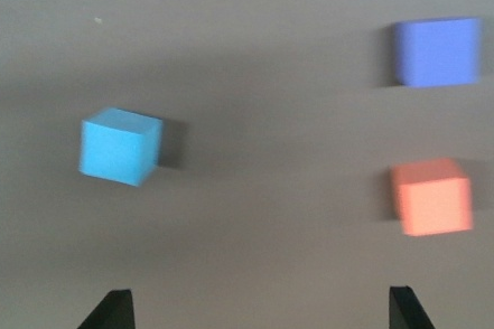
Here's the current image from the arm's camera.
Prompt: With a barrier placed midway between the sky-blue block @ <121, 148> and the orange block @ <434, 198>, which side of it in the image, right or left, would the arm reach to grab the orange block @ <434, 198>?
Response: right

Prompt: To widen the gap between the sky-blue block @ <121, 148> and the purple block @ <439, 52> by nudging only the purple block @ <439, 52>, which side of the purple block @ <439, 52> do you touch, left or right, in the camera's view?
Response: left

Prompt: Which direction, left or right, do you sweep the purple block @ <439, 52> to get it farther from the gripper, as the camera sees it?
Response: right

